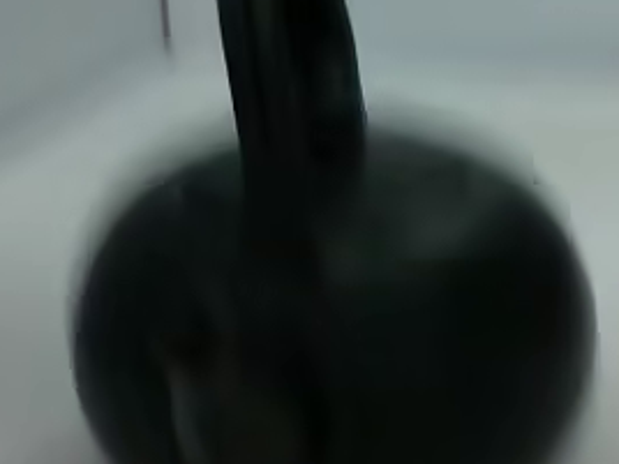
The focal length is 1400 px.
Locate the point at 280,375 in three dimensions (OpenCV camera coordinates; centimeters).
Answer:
(-0.6, 3.0, 29.3)

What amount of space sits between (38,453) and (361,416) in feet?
0.42

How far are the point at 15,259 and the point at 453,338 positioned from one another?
0.829 feet

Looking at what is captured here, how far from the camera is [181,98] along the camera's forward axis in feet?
2.29

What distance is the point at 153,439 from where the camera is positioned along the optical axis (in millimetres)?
315

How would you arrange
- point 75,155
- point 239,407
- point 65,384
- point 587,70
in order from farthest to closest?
point 587,70, point 75,155, point 65,384, point 239,407

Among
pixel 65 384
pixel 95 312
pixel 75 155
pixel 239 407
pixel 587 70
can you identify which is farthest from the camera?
pixel 587 70

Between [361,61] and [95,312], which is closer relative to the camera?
[95,312]

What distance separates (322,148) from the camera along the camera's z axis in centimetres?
31.4

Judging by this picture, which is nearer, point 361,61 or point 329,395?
point 329,395

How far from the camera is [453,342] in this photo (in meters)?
0.30

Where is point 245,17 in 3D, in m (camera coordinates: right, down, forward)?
(-0.013, -0.046, 0.296)

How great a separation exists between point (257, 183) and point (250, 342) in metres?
0.04

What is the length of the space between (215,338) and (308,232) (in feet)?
0.10

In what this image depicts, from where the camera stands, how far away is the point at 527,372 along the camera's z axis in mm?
314

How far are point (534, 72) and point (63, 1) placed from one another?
24.0cm

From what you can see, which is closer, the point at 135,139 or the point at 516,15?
the point at 135,139

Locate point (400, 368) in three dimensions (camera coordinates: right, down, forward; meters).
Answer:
(0.019, 0.028, 0.297)

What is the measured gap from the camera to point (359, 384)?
0.29 m

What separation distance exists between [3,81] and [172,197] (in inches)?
14.29

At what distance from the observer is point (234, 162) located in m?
0.32

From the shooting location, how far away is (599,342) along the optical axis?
0.43 meters

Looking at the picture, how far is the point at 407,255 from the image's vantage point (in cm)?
30.2
